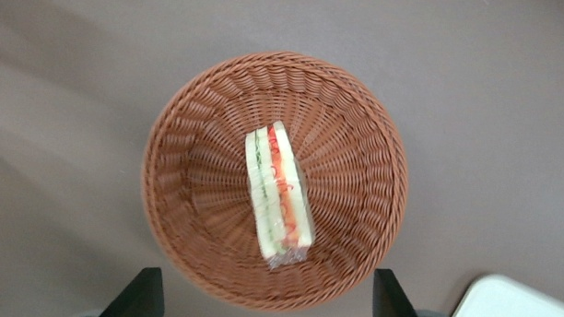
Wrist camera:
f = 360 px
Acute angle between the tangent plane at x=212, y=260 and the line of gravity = 37 deg
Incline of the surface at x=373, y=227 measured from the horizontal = 65 deg
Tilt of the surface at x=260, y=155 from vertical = 46 deg
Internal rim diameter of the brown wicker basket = 27.1 centimeters
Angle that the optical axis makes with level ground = 81 deg
